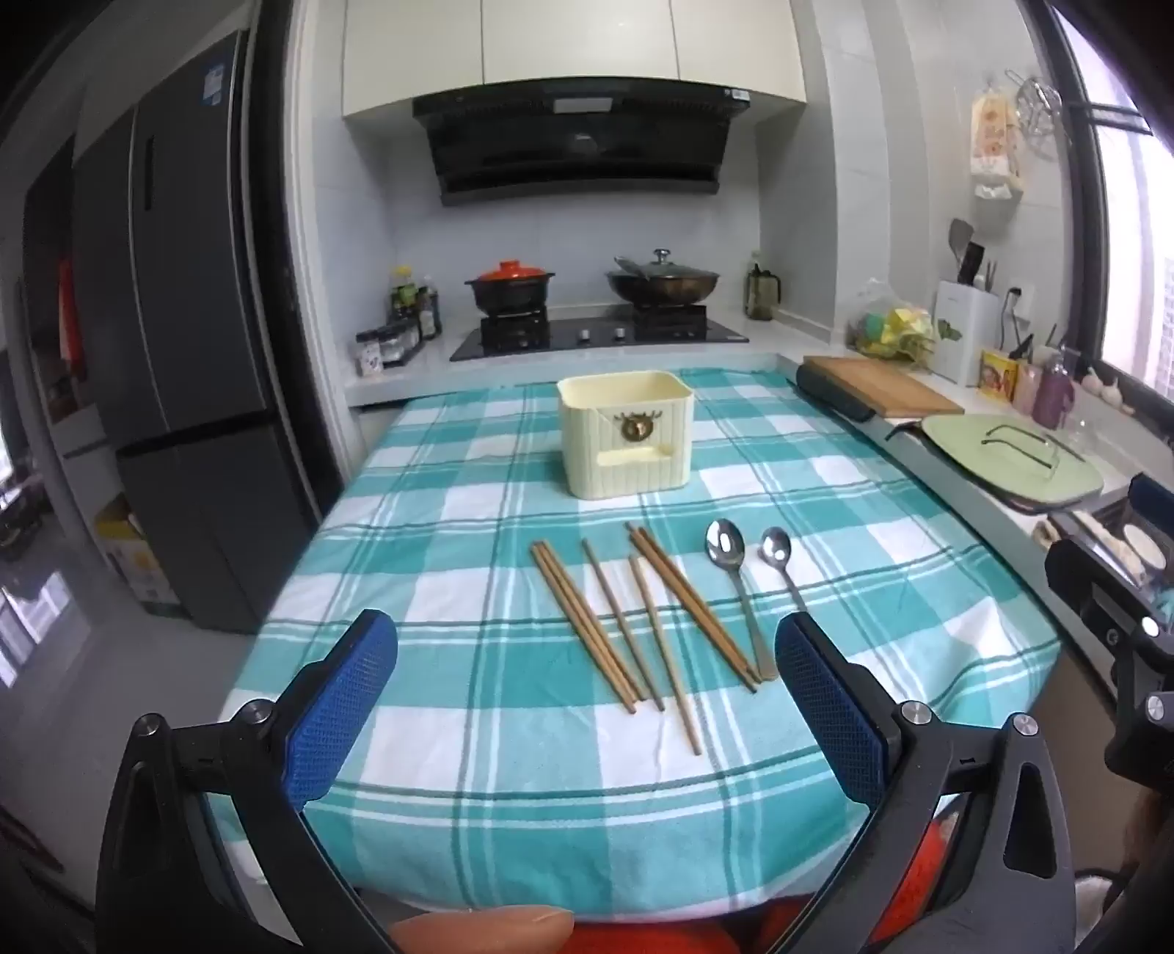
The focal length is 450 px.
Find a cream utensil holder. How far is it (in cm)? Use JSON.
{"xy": [625, 425], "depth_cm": 52.7}
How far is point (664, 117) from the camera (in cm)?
96.9
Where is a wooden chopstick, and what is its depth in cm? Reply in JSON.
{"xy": [666, 654], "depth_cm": 35.2}
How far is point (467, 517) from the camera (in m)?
0.55
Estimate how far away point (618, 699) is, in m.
0.32
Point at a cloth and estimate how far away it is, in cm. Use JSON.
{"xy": [499, 776], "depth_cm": 26.2}
